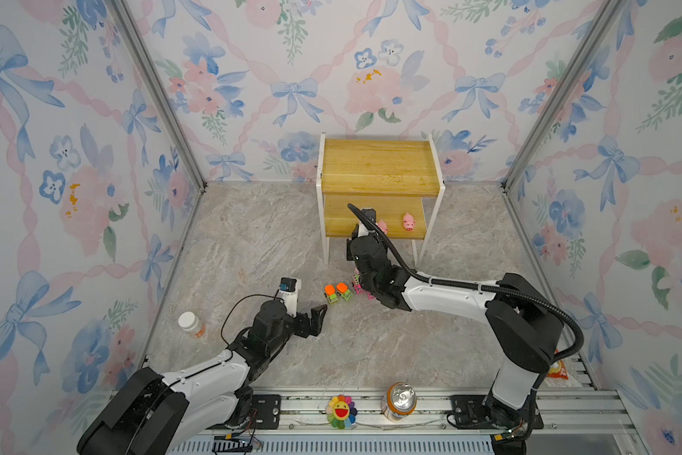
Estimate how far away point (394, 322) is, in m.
0.90
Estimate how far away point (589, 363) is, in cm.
87.0
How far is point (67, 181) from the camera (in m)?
0.63
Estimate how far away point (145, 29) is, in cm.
83.5
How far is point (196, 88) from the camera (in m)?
0.96
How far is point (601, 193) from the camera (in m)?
0.83
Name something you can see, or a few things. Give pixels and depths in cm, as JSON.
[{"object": "pink toy pig", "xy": [409, 220], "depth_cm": 88.2}, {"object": "orange metal can", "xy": [400, 399], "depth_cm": 67.7}, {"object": "aluminium mounting rail", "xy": [315, 422], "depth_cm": 74.7}, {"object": "white capped pill bottle", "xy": [189, 321], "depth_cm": 81.9}, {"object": "rainbow smiling flower plush", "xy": [342, 411], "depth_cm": 75.1}]
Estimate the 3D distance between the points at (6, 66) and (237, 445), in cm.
85.1
